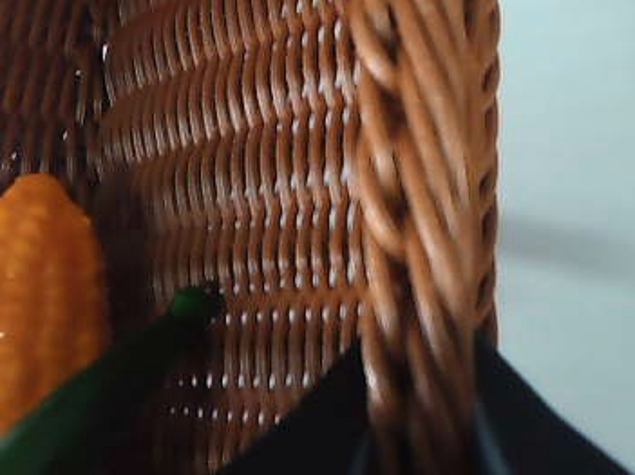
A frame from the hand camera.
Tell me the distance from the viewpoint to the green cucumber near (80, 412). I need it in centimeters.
~16.4 cm.
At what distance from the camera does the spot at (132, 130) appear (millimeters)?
~236 mm.
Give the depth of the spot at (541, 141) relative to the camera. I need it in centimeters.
~23.5 cm.
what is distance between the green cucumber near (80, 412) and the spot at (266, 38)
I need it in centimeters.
~9.5 cm.
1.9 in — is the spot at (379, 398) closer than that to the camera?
No.
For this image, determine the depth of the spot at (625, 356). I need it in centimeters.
~21.3 cm.
